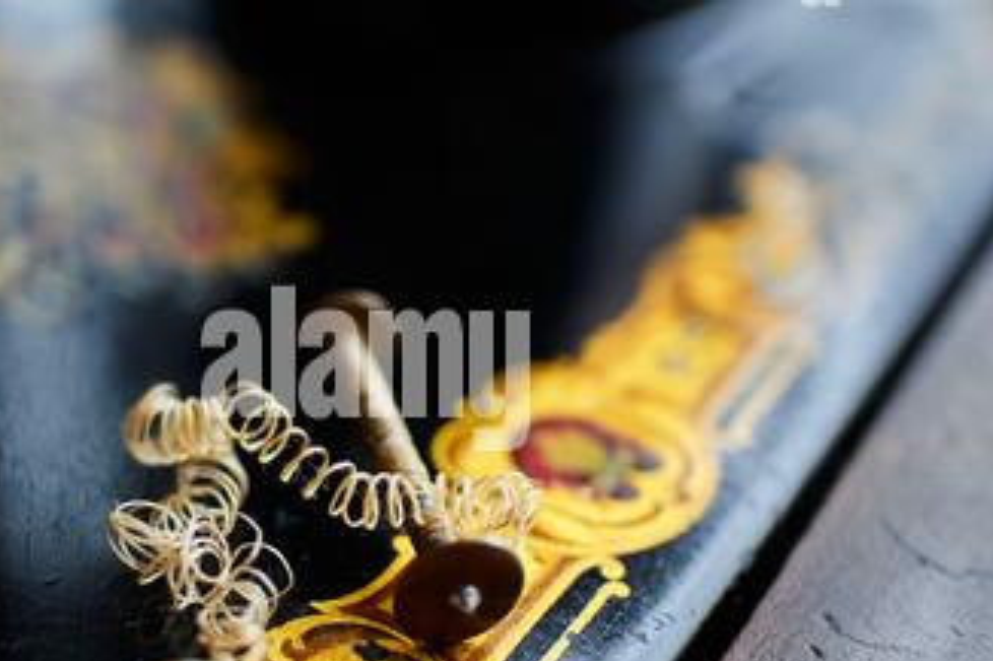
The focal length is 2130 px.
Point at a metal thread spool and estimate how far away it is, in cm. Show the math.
Position in the image: (443, 558)
Endpoints: (339, 293), (473, 635)
Size in the image = √((473 − 339)² + (635 − 293)²) = 367 px
Physical size ≈ 3.8 cm
Distance = focal length × physical size ÷ size in the image = 2130 × 3.8 ÷ 367 = 22.1 cm
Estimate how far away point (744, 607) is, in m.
0.234
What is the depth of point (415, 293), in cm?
27.9
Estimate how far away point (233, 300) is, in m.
0.274
